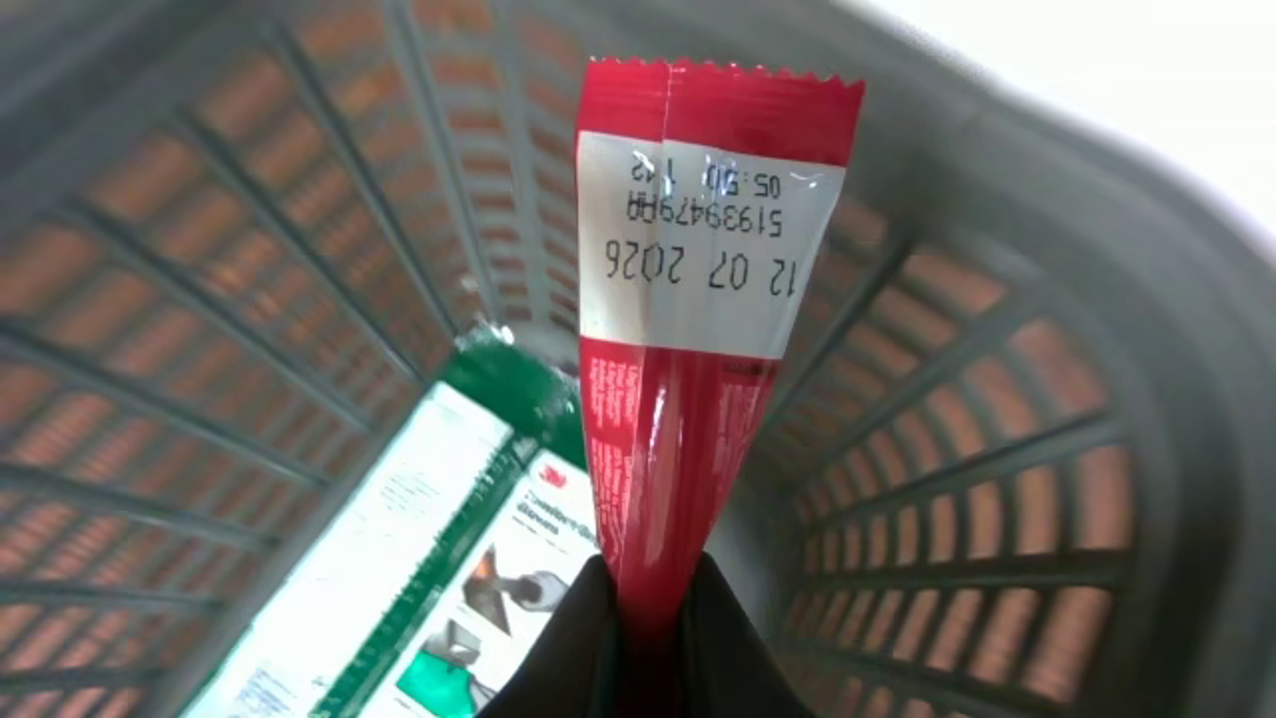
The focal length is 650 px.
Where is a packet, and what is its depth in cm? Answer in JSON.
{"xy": [710, 142], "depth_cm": 7.4}
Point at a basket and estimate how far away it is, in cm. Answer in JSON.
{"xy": [290, 196], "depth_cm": 22.1}
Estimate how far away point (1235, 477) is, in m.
0.13
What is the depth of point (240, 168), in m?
0.20
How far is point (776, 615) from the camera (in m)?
0.32
